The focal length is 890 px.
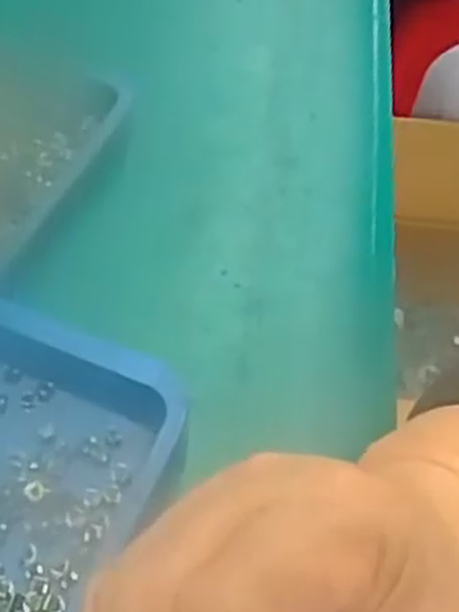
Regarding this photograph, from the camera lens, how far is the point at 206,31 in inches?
19.46

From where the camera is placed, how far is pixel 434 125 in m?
1.066

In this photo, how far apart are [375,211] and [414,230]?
0.758 meters

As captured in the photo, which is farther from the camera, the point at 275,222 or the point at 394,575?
the point at 275,222

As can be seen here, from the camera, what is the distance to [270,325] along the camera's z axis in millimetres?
382

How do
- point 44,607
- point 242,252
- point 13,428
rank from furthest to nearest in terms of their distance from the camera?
point 242,252 → point 13,428 → point 44,607

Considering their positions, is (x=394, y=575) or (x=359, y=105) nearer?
(x=394, y=575)

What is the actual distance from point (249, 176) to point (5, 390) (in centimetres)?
15.7

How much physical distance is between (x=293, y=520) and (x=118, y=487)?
0.142 meters

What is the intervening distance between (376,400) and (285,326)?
0.047 m

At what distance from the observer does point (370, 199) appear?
16.73 inches

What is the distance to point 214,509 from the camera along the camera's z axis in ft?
0.673

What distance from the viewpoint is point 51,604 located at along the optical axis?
304 mm

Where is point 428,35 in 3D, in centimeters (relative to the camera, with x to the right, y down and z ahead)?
(24.2, -33.2, 111.1)

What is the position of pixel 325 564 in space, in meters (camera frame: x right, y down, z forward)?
(0.019, 0.054, 0.194)

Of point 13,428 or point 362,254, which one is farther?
point 362,254

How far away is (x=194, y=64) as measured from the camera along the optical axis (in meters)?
0.469

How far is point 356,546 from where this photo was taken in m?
0.199

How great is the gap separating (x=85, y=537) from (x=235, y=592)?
0.470 ft

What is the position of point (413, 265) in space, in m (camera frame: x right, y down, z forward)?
(0.237, -0.055, 1.202)

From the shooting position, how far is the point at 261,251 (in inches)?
15.84

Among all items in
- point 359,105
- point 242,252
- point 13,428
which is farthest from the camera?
point 359,105

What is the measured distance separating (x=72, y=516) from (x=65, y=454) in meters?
0.025
